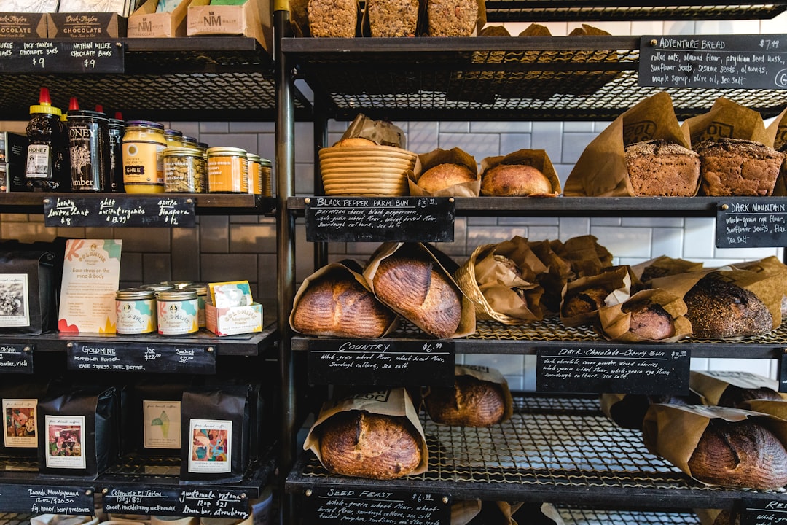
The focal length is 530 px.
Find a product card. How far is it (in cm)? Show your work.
Pixel: (89, 286)
Edge pixels: (84, 331), (96, 239)
Size in pixels = sqrt((96 - 84)^2 + (331 - 239)^2) = 93 px
Real size: about 17.9 cm
Depth = focal length * real size / size in pixels = 530 * 17.9 / 93 = 102.0 cm
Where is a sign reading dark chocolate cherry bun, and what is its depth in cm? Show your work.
Pixel: (613, 370)
Edge pixels: (536, 369), (687, 370)
Size in pixels = sqrt((687 - 536)^2 + (370 - 369)^2) = 151 px
Real size: about 26.2 cm
Depth = focal length * real size / size in pixels = 530 * 26.2 / 151 = 92.0 cm
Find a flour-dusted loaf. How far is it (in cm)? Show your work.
Pixel: (369, 445)
Edge pixels: (320, 439), (420, 451)
Size in pixels = sqrt((420 - 320)^2 + (451 - 439)^2) = 101 px
Real size: about 18.3 cm
Depth = focal length * real size / size in pixels = 530 * 18.3 / 101 = 96.0 cm
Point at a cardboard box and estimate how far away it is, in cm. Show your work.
Pixel: (86, 25)
Edge pixels: (47, 25), (125, 26)
Size in pixels = sqrt((125 - 47)^2 + (26 - 25)^2) = 78 px
Real size: about 13.9 cm
Depth = focal length * real size / size in pixels = 530 * 13.9 / 78 = 94.4 cm
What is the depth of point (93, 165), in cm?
94.7
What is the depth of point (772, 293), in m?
1.00
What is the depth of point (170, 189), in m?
0.94
